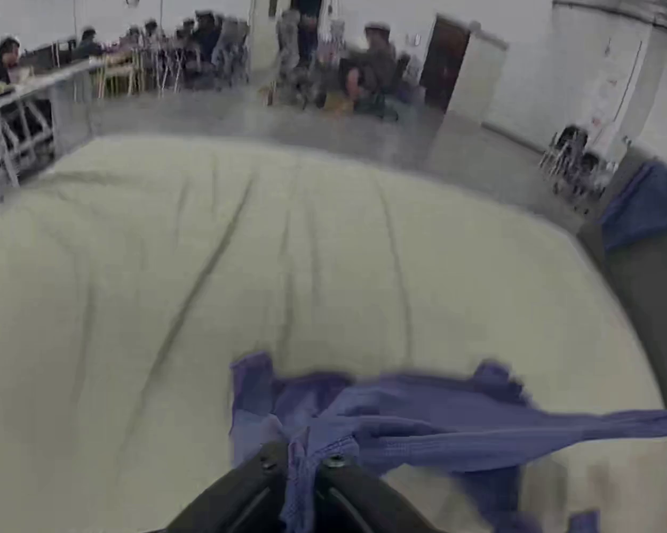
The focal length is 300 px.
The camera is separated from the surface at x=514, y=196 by 290 centimetres.
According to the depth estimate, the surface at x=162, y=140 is 86 centimetres from the camera.
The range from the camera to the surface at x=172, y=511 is 21 centimetres.
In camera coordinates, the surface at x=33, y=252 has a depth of 41 centimetres.
